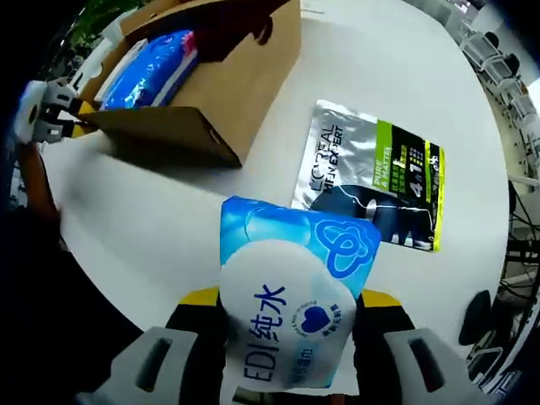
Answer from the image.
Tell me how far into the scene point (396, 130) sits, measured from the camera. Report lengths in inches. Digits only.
5.9
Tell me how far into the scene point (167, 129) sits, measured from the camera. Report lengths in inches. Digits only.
4.4
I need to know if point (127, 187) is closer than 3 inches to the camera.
no
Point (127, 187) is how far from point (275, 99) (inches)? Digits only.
7.9
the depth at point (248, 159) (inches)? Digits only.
6.4
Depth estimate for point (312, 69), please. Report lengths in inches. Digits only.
6.7
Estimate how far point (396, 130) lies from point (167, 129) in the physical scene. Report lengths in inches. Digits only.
8.3
